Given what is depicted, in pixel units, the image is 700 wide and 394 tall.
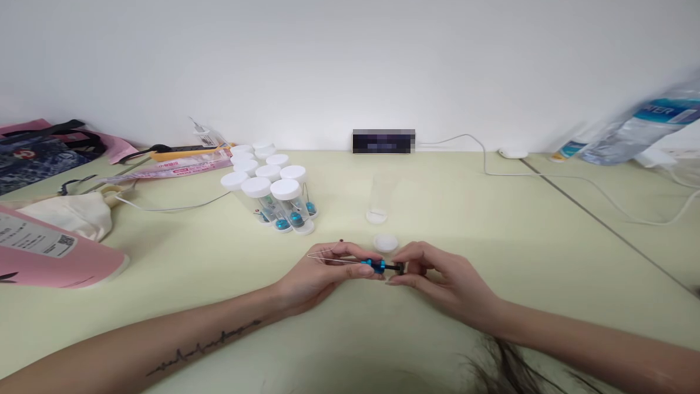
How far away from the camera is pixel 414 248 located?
0.200 meters

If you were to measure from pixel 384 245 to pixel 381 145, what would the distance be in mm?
319

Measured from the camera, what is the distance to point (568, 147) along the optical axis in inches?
17.10

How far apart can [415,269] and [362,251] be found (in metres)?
0.067

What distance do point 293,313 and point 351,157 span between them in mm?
386

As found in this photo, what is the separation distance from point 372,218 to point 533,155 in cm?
48.4

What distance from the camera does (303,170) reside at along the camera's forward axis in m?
0.237

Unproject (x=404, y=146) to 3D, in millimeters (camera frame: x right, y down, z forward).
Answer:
(131, -165, 455)

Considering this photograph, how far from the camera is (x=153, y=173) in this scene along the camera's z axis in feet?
1.337

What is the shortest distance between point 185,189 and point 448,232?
1.827 feet

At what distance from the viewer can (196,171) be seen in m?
0.441

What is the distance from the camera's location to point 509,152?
48.1 cm

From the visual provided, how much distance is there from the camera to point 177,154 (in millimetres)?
482

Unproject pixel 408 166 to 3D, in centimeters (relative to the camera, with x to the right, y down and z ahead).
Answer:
(12.9, -8.9, 41.7)

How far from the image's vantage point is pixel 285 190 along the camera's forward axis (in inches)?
8.23

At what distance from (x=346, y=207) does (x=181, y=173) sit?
429 mm

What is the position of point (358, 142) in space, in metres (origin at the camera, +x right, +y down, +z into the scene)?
(0.020, -0.180, 0.457)

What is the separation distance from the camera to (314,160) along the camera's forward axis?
430mm
